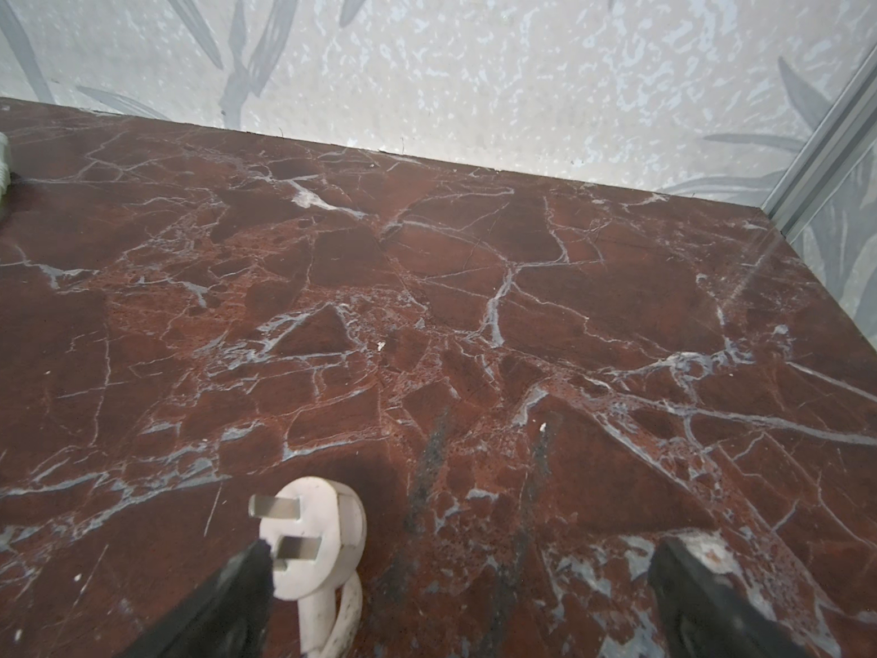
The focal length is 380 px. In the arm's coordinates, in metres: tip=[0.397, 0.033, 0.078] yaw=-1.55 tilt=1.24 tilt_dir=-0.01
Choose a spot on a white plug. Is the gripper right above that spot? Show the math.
White plug: at (311, 529)
Where the gripper would land: (436, 620)
Gap right in the image ≈ -0.047 m
Gap up in the image ≈ 0.020 m
Image right, in the arm's axes = (cos(yaw), sin(yaw)) = (cos(-1.55), sin(-1.55)) = (0.021, -1.000)
Image up, in the arm's axes = (-sin(yaw), cos(yaw)) = (1.000, 0.021)
Move = gap right × image right + gap up × image up = -0.047 × (0.021, -1.000) + 0.020 × (1.000, 0.021) = (0.019, 0.047) m
Target = tip + move = (0.397, 0.033) + (0.019, 0.047) = (0.416, 0.080) m
Length of the move = √(0.019² + 0.047²) = 0.051 m
Lined up (within 0.02 m)? 0.051 ≥ 0.02, so no
